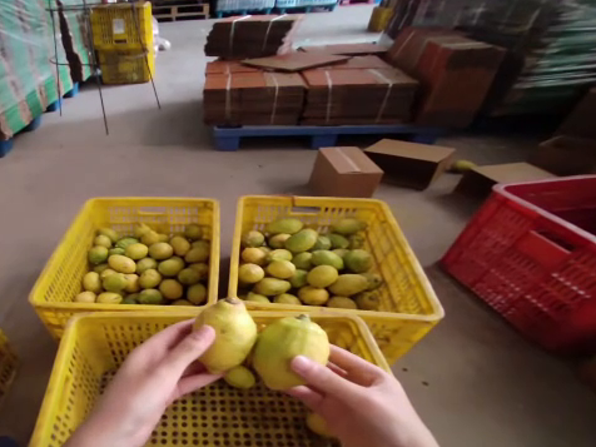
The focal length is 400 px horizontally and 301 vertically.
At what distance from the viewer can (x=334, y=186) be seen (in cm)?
146.3

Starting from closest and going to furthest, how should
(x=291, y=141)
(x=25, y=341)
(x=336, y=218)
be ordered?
(x=25, y=341)
(x=336, y=218)
(x=291, y=141)

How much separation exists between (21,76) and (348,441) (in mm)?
2246

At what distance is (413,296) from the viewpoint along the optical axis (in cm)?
86.9

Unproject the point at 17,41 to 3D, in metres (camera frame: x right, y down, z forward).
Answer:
(-1.228, -1.111, 1.671)

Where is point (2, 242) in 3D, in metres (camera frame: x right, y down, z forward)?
(-0.928, 0.058, 1.071)

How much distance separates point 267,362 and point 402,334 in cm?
57.9

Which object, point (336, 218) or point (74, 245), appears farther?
point (336, 218)

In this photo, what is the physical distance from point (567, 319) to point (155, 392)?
109.4 centimetres

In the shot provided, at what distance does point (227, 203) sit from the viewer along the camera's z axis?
146.1cm

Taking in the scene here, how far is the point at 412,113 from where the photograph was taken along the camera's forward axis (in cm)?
206.2

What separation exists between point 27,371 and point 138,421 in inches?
29.21

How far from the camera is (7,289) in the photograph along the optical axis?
2.988ft

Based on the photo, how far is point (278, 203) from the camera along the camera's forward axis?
3.577ft

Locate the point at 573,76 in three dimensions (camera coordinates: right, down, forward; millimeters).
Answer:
(1057, -778, 2371)

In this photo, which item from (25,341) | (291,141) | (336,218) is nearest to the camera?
(25,341)

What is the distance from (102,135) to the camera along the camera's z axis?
6.387 feet

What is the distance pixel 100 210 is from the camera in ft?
3.16

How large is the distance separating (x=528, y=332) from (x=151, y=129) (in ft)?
6.14

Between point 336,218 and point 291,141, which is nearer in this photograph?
point 336,218

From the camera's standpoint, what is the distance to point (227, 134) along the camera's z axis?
1.85 metres

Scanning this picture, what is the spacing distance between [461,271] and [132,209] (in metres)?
0.93
